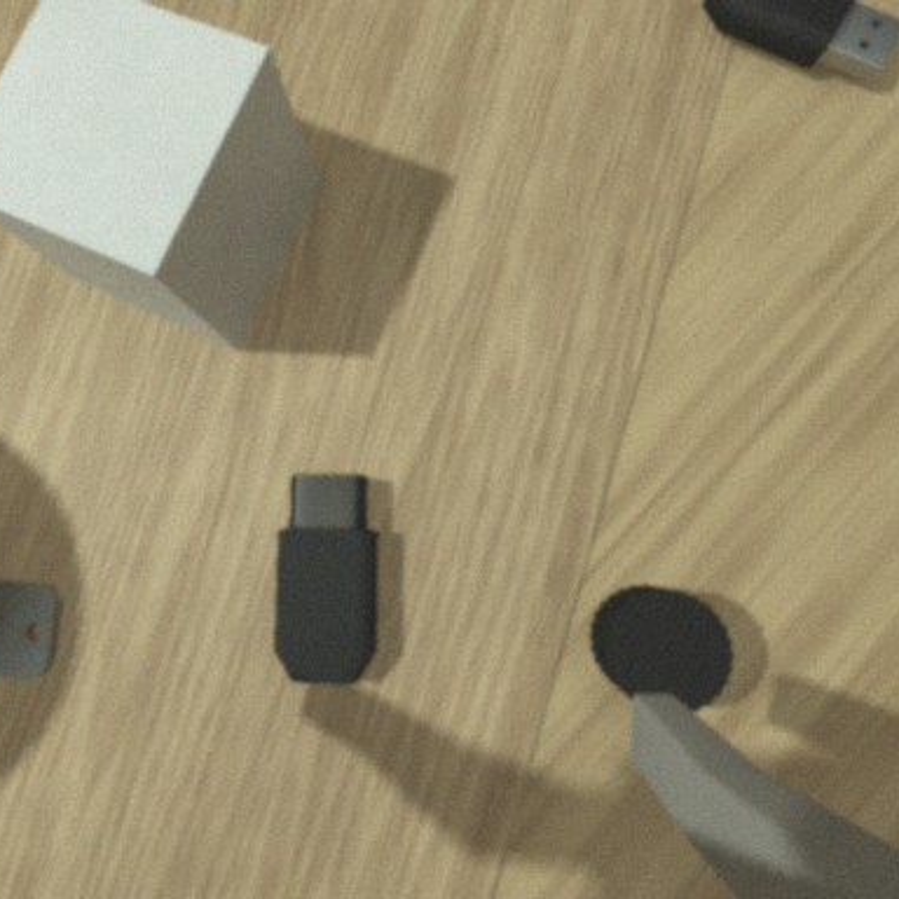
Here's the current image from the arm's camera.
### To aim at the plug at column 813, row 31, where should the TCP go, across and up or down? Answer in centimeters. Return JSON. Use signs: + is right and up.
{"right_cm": 10.5, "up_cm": 11.7}

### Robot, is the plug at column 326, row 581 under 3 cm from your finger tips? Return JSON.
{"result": false}

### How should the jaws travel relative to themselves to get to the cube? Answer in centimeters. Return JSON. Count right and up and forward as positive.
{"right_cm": -2.6, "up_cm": 8.3, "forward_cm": 3.7}

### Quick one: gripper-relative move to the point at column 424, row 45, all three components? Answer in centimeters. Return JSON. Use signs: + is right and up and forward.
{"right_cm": 2.6, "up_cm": 12.3, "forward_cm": 8.7}

